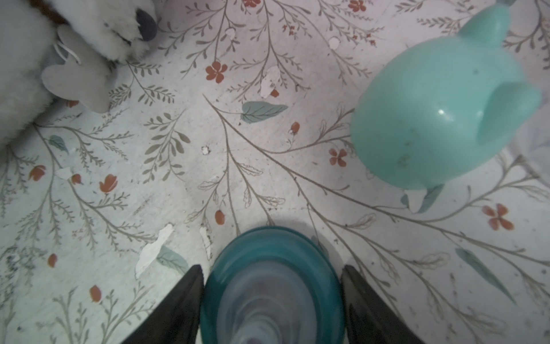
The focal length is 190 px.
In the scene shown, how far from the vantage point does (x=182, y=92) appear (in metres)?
0.146

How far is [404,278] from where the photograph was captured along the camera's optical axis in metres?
0.098

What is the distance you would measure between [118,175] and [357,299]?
0.153 meters

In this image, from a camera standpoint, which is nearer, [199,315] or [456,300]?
[199,315]

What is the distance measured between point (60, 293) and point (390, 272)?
0.599 feet

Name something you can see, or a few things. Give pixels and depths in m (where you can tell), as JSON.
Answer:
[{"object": "tabletop", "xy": [208, 155], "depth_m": 0.128}, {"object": "mint dome cap", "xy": [431, 119], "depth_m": 0.079}, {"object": "dark teal nipple collar", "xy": [272, 300]}]

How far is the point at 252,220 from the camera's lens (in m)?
0.113

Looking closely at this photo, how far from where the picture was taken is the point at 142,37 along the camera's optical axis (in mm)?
143

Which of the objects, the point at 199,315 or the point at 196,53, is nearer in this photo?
the point at 199,315

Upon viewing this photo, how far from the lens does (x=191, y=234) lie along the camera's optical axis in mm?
113

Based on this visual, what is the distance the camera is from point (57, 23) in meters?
0.123

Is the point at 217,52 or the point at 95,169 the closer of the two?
the point at 95,169

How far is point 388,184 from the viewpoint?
112mm

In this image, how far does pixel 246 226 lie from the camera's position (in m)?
0.112

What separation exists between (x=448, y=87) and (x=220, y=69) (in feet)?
0.457

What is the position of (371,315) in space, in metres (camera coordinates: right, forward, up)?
(0.032, 0.063, -0.045)

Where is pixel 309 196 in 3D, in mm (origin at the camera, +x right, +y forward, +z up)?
(22, 114, -15)

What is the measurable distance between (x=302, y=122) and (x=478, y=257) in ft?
0.378
